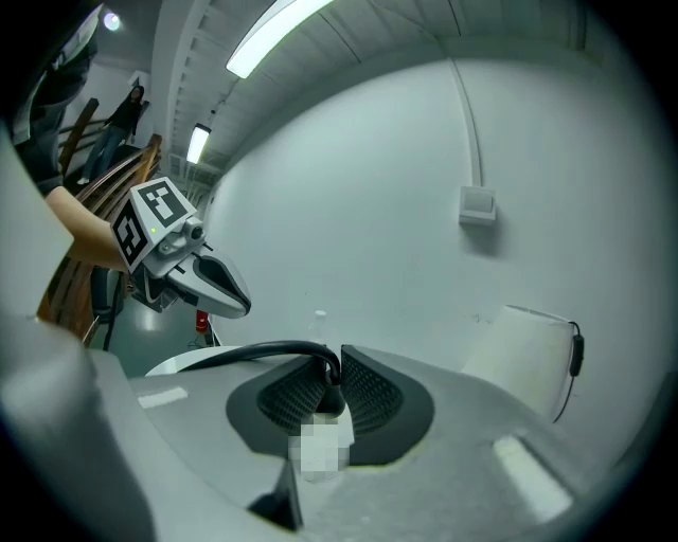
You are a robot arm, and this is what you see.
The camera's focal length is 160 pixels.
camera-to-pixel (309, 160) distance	72 cm
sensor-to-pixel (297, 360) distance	8 cm
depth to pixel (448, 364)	32 cm
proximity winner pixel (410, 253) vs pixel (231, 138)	pixel (410, 253)
